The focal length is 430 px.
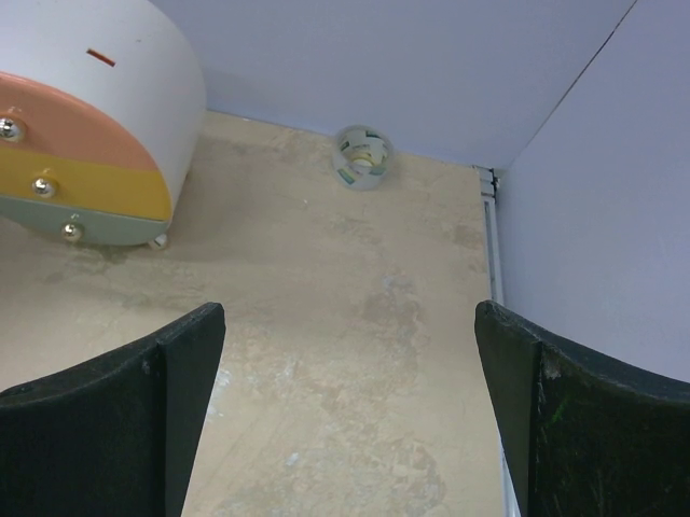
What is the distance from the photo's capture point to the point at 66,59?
35.1 cm

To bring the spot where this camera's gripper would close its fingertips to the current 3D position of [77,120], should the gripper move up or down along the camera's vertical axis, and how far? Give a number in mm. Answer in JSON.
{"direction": "up", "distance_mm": 137}

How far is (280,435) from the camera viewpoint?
475mm

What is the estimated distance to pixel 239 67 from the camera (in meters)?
0.630

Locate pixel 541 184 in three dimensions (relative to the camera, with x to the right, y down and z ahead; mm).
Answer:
(285, -119, 633)

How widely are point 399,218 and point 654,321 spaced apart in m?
0.364

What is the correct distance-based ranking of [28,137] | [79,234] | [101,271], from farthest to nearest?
[101,271] > [79,234] > [28,137]

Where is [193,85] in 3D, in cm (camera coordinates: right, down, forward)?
(-18.0, -20.3, 47.7)

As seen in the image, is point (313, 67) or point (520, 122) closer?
point (313, 67)

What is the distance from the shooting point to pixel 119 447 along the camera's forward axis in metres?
0.083

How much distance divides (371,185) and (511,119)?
247 millimetres

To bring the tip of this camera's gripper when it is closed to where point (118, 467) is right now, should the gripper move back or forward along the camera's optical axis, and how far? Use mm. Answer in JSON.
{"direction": "back", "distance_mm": 67}

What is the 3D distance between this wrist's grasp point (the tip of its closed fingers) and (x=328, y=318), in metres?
0.410

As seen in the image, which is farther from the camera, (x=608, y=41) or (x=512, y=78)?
(x=512, y=78)

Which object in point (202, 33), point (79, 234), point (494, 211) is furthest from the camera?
point (494, 211)

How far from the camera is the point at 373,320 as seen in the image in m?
0.565

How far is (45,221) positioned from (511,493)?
62.8 cm

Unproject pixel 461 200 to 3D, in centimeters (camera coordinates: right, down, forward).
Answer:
(18.2, -10.5, 70.1)

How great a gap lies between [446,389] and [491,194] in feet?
1.203

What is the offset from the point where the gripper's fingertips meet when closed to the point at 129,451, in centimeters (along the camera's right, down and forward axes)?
(-4.5, 2.3, -6.3)

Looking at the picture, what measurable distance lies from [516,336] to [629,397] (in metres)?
0.046

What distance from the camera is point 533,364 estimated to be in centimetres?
10.3

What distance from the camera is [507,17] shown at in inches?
21.06

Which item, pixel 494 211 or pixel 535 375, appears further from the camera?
pixel 494 211

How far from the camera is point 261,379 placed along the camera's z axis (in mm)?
501

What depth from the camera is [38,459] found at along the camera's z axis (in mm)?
62

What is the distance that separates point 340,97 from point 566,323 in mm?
459
